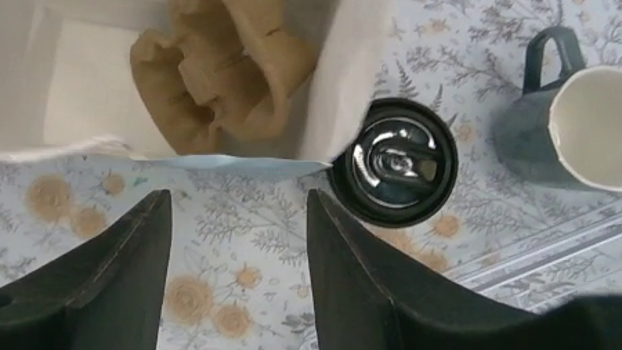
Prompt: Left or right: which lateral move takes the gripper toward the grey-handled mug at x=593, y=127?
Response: right

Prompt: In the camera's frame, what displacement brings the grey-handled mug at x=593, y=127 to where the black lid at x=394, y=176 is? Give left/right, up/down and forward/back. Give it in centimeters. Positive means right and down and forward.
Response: [-15.1, 3.2, -2.6]

